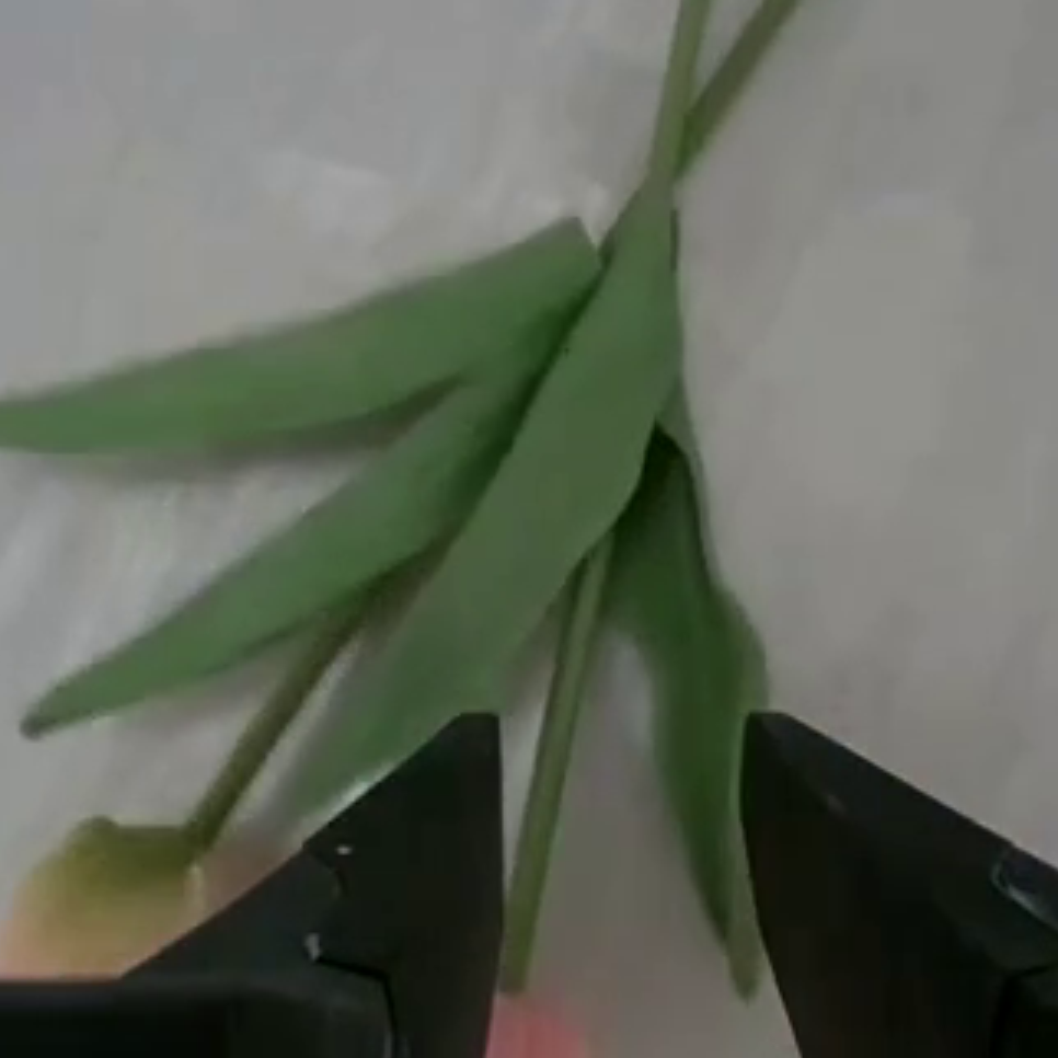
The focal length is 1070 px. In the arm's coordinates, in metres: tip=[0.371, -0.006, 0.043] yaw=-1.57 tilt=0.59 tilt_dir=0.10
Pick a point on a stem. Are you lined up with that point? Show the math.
Stem: pixel (589, 586)
Going straight down, the gripper lands at: (616, 787)
Gap right in the picture ≈ -0.004 m
Gap up in the picture ≈ 0.028 m
Picture right, in the arm's axes = (cos(yaw), sin(yaw)) = (cos(-1.57), sin(-1.57)) = (0.001, -1.000)
Picture up, in the arm's axes = (-sin(yaw), cos(yaw)) = (1.000, 0.001)
Move = gap right × picture right + gap up × picture up = -0.004 × (0.001, -1.000) + 0.028 × (1.000, 0.001) = (0.028, 0.004) m
Goal = tip + move = (0.371, -0.006) + (0.028, 0.004) = (0.399, -0.002) m
Length of the move = √(0.028² + 0.004²) = 0.028 m
Lined up (within 0.02 m)? 0.028 ≥ 0.02, so no
